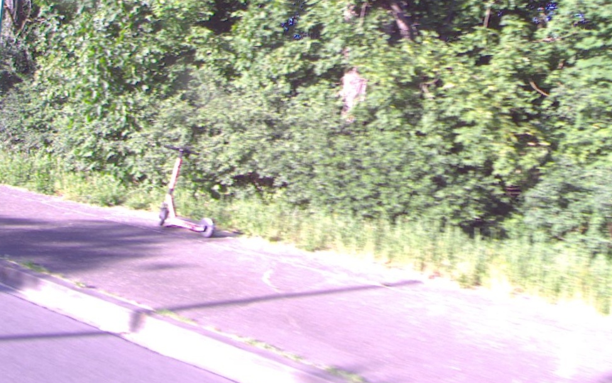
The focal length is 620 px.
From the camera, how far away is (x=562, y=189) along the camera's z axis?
8.03 metres

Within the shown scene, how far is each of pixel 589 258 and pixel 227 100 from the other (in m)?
6.56

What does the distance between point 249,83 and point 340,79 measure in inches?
78.9

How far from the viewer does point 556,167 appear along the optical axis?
8250 millimetres

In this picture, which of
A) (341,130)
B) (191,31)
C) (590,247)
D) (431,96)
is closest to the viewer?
(590,247)

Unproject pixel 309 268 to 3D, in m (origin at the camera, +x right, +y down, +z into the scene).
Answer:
(0.06, 0.91, 7.62)

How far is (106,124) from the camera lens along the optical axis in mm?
11979

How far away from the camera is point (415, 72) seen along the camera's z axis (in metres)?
9.82

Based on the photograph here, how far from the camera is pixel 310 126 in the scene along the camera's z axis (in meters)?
10.6

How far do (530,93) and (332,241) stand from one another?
20.1 ft

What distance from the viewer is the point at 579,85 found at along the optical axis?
32.0 feet

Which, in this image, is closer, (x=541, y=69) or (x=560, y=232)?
(x=560, y=232)

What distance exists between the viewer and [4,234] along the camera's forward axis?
809 cm

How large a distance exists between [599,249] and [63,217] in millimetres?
7633

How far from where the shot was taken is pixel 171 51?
13.4m

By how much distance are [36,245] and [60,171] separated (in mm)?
6029

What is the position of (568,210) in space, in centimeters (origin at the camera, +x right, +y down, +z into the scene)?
(358, 25, 828)

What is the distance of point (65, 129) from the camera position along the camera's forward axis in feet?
42.0

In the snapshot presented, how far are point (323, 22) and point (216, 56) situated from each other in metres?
2.61

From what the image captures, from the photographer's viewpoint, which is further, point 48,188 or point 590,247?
point 48,188

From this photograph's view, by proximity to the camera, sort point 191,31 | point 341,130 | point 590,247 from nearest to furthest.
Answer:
point 590,247 < point 341,130 < point 191,31

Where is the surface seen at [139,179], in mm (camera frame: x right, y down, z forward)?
(-3047, -216, 11597)

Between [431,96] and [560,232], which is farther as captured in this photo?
[431,96]
